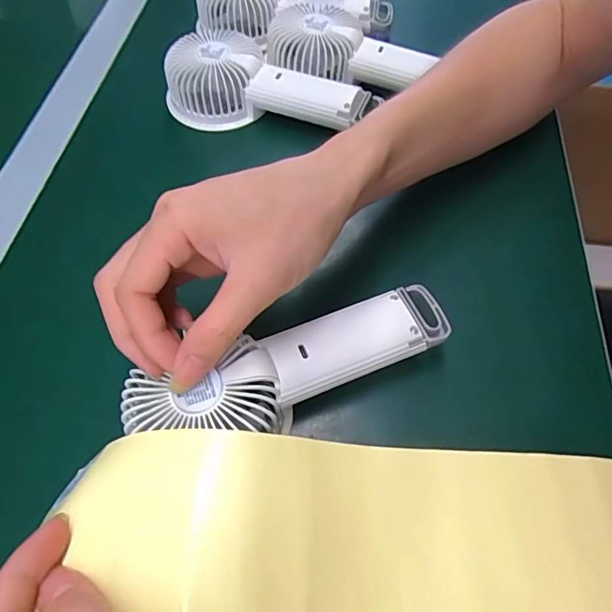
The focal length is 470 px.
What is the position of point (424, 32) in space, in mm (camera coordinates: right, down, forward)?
(363, -836, 1428)

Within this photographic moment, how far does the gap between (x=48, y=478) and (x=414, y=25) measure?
1.535m

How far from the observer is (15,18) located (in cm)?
118.3

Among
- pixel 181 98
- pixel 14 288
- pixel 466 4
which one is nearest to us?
pixel 14 288

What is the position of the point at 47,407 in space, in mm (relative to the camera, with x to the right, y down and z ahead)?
(-151, 59, 272)

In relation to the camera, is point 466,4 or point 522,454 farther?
point 466,4

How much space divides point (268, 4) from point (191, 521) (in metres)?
0.430

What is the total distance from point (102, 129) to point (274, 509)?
0.338 m

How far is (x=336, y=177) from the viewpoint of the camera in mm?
222

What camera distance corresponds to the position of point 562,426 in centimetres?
25.2

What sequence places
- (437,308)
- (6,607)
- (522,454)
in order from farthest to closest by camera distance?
(437,308), (522,454), (6,607)

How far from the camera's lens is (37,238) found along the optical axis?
327 millimetres

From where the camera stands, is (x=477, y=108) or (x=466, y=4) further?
(x=466, y=4)

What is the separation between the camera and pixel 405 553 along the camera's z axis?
0.685ft

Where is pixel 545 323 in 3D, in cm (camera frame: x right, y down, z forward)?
(15.1, 1.1, 29.4)

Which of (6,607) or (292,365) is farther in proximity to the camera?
(292,365)

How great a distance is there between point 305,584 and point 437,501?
0.074 m

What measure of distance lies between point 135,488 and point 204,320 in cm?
8.0

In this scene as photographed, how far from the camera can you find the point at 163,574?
18.4cm

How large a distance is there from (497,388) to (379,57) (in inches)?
11.19

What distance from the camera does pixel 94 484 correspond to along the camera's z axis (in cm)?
20.7

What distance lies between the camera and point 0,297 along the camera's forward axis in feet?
0.989

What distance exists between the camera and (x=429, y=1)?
4.408ft
